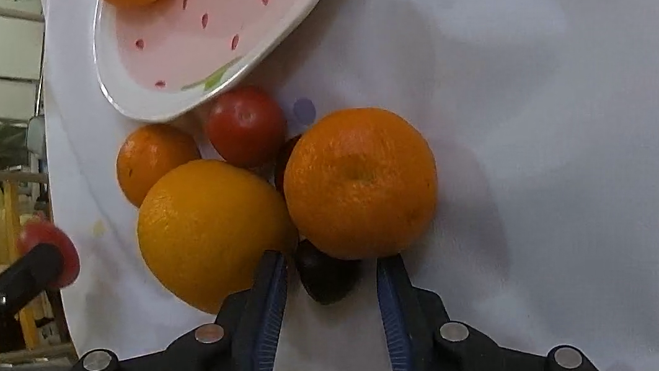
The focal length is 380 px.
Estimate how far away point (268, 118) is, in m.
0.132
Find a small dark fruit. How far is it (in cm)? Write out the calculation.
Position in the image: (328, 279)
Edge pixels: (296, 265), (353, 287)
Apparent span = sqrt((353 - 296)^2 + (287 - 265)^2) = 61 px
Physical span: about 2.0 cm
Distance = focal length * physical span / apparent span = 380 * 2.0 / 61 = 12.5 cm
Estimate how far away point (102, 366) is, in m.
0.061
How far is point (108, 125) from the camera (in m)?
0.205
